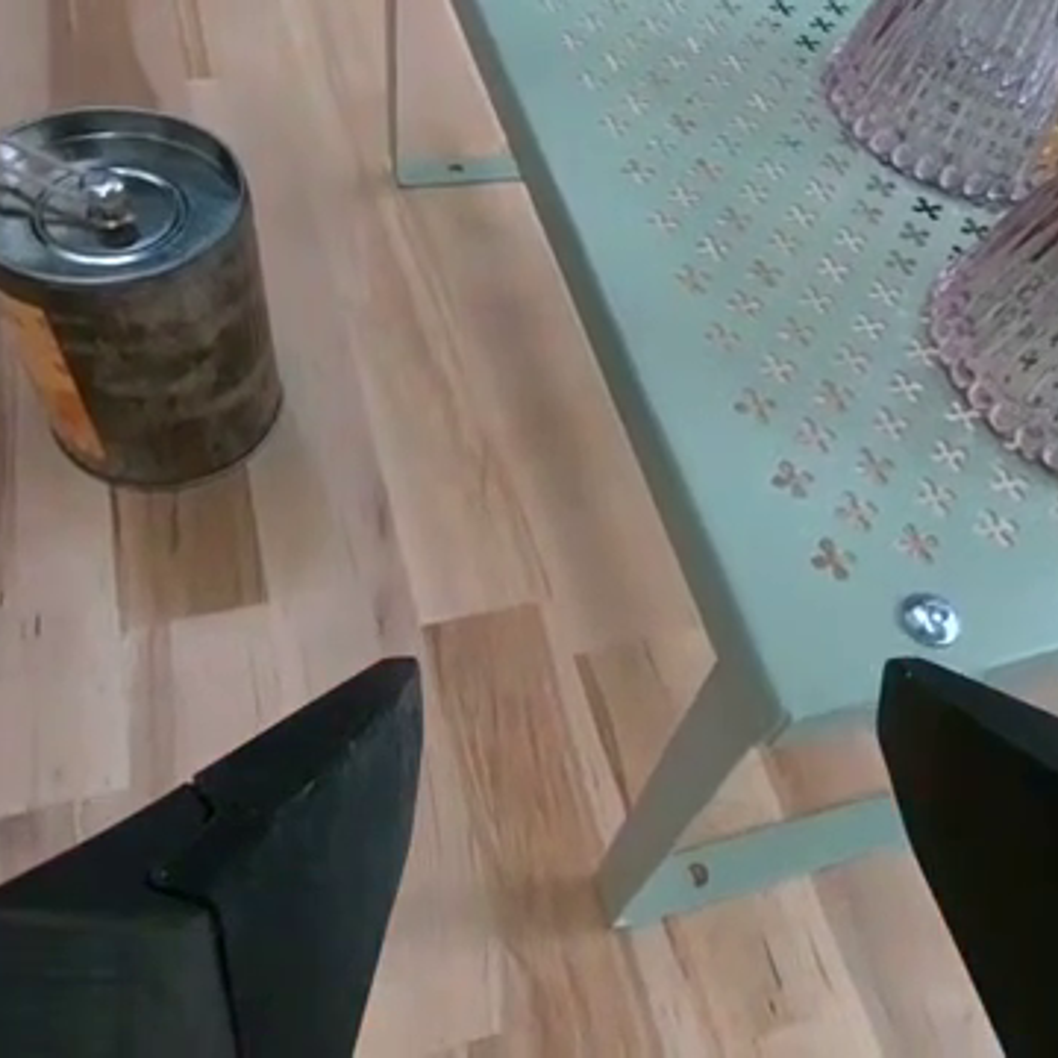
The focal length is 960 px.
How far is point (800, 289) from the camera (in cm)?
18.4
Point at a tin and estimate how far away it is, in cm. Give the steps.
Position in the image: (101, 210)
Edges: (15, 347), (253, 231)
Size in pixels = √((253 − 15)² + (347 − 231)²) = 265 px
Physical size ≈ 7.3 cm
Distance = focal length × physical size ÷ size in pixels = 960 × 7.3 ÷ 265 = 26.4 cm
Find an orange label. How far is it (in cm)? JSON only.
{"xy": [36, 339], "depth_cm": 25.8}
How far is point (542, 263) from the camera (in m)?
0.397
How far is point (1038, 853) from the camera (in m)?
0.077
